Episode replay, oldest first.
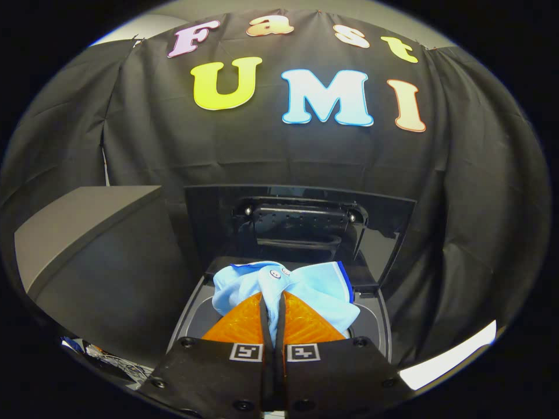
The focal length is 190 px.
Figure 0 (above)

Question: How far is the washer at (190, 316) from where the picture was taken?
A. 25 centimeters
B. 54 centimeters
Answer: A

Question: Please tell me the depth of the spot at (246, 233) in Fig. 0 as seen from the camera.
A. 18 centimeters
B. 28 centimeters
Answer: B

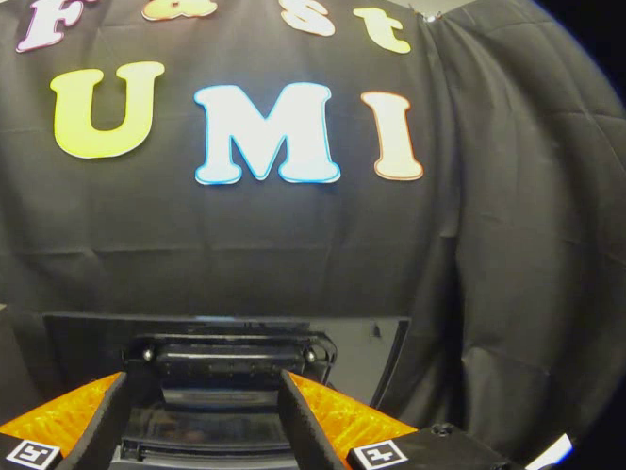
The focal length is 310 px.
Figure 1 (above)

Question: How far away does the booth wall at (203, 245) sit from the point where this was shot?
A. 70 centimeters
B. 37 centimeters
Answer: A

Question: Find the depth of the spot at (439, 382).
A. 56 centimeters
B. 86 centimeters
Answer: B

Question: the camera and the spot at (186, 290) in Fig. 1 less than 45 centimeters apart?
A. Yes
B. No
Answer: B

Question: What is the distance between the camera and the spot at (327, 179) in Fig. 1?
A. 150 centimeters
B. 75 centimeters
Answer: B

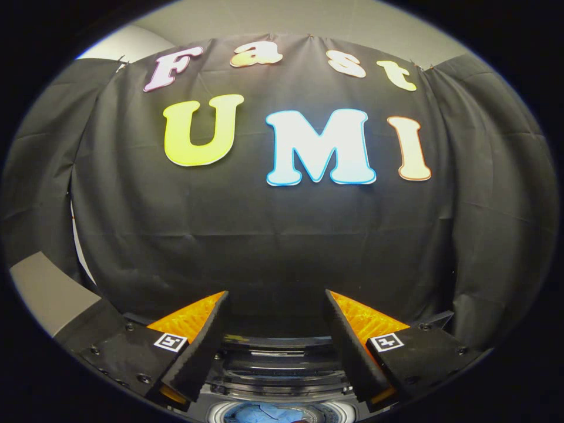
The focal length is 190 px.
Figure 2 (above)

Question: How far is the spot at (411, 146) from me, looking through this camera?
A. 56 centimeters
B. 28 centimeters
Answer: A

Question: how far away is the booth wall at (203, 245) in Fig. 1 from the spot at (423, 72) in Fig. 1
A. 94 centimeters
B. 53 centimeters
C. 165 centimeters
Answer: A

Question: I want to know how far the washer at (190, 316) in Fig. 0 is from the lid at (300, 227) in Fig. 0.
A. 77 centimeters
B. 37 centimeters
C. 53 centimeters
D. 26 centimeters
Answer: D

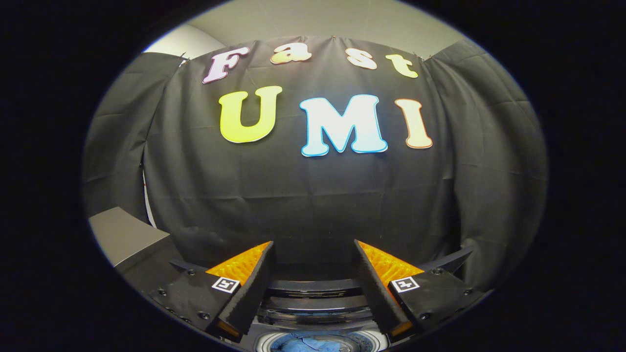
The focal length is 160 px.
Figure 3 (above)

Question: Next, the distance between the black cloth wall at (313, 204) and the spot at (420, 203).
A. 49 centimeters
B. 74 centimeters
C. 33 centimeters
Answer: A

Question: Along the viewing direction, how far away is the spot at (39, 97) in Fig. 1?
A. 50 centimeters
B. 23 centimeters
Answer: A

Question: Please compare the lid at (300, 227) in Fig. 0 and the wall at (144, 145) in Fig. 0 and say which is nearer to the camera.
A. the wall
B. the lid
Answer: B

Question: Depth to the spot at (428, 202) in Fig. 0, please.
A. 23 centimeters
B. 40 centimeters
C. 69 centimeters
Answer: C

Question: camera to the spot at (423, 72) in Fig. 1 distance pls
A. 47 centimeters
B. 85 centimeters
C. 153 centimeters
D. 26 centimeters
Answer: B

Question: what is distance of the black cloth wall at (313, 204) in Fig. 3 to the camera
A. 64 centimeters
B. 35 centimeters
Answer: A

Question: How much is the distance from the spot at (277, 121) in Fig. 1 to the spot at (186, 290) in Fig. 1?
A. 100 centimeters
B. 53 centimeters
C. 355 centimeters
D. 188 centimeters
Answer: B

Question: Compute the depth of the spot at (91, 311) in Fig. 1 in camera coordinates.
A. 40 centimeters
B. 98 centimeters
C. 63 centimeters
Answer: C

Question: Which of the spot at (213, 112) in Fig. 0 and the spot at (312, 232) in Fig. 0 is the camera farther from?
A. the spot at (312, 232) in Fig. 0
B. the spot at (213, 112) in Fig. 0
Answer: B

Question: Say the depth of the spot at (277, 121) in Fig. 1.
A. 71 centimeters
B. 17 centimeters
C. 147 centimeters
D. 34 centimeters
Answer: A

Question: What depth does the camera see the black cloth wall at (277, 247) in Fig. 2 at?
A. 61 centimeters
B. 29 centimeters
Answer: A

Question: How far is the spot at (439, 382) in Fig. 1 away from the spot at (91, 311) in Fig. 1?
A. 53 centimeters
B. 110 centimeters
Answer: B

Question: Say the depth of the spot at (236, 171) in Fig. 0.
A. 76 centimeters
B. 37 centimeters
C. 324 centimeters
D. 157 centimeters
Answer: A

